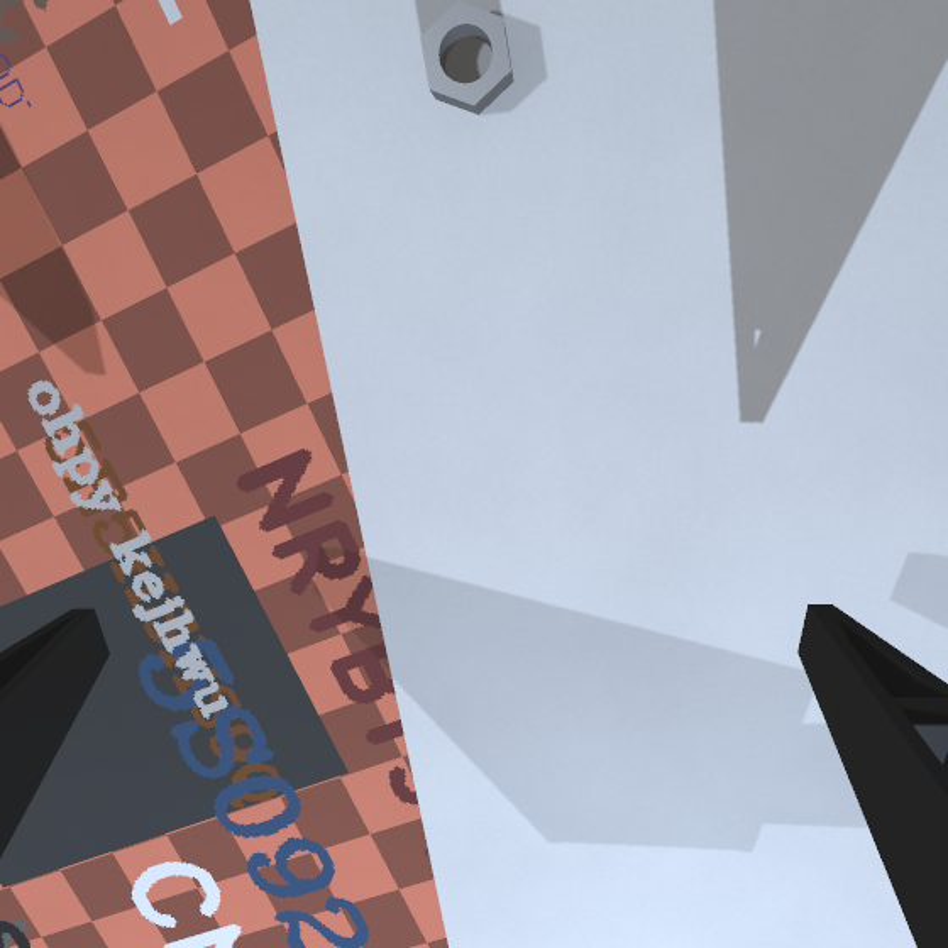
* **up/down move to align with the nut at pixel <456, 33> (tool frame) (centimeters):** 8 up
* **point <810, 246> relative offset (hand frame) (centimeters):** 6 right, 5 up, 4 forward
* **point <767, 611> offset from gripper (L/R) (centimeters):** 6 right
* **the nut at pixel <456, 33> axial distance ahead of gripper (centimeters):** 5
